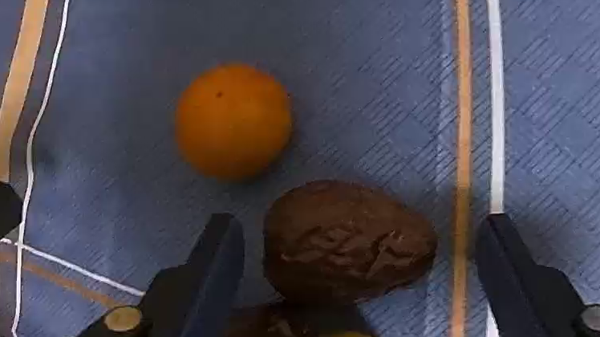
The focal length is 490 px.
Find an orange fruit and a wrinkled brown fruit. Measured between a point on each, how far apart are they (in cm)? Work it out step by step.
Orange fruit: at (235, 112), depth ≈ 13.7 cm
Wrinkled brown fruit: at (338, 242), depth ≈ 11.6 cm
Gap across the image ≈ 4.3 cm
Depth gap = 13.7 − 11.6 = 2.1 cm
Distance = √(gap across the image² + depth gap²) = √(4.3² + 2.1²) = 4.8 cm
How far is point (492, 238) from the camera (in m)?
0.10
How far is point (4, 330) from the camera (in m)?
0.17
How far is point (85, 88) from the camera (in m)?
0.20
